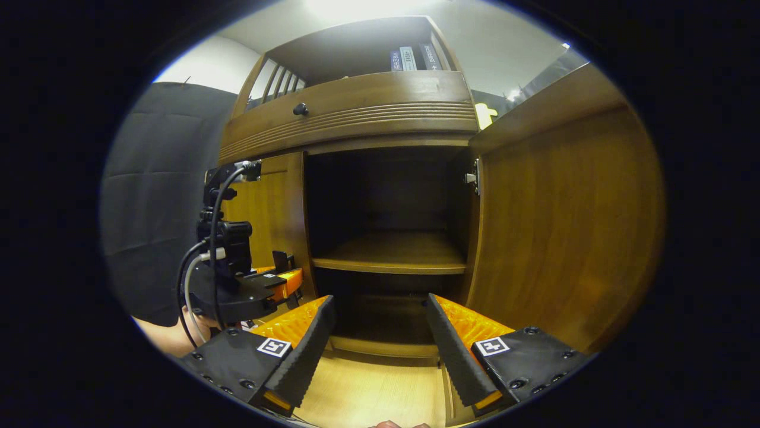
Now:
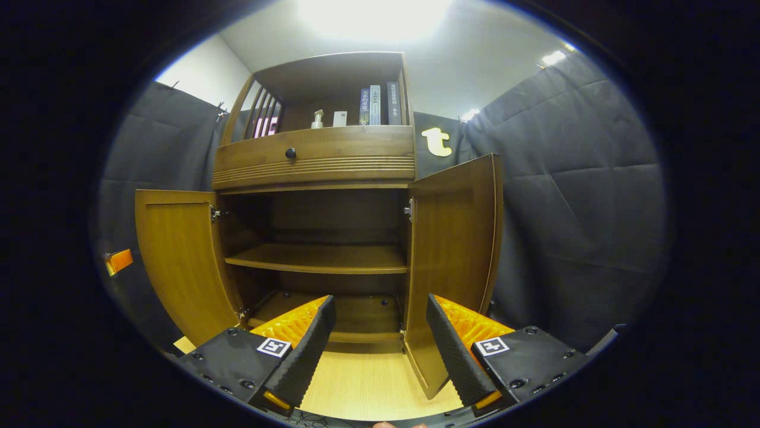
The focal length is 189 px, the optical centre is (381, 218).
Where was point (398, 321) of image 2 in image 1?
hidden
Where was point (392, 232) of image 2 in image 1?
[442, 217]
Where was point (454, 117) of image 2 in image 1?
[499, 94]
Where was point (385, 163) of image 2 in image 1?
[431, 111]
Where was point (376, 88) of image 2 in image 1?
[407, 49]
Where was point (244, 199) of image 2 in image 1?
hidden
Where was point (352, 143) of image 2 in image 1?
[382, 90]
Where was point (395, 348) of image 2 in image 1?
[433, 361]
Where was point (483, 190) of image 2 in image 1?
moved
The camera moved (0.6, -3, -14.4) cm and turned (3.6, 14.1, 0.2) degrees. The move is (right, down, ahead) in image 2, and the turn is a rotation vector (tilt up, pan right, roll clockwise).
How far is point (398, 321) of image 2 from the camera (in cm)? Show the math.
Match in image 1: hidden, so can't triangulate
Depth by eye ~ 58.1 cm
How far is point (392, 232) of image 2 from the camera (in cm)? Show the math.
Match in image 1: (442, 217)
Lens distortion: small
Without the rotation = (442, 217) rotated by (-3.6, -14.1, -0.2) degrees = (394, 229)
Parallax in y = 229 - 232 = -3 px, too small to triangulate
Depth by eye ~ 80.7 cm
